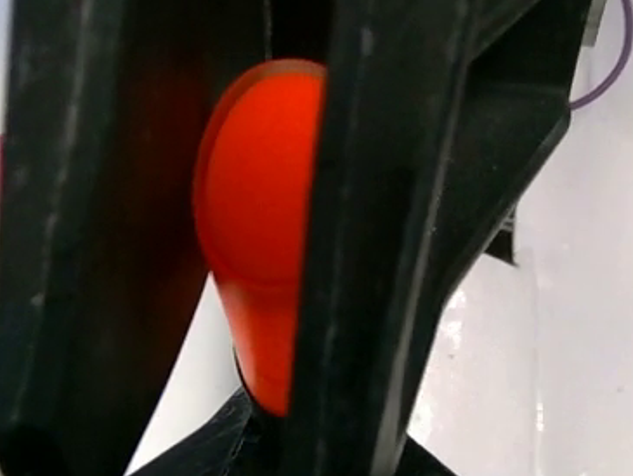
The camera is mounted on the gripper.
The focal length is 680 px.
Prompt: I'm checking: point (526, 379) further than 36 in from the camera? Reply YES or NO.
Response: NO.

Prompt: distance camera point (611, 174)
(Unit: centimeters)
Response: 59.9 cm.

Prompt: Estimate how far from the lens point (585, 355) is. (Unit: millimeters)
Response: 506 mm.

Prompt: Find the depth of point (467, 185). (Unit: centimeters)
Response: 9.1 cm.

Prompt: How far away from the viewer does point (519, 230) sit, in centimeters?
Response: 54.6 cm.

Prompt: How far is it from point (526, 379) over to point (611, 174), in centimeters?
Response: 22.5 cm.

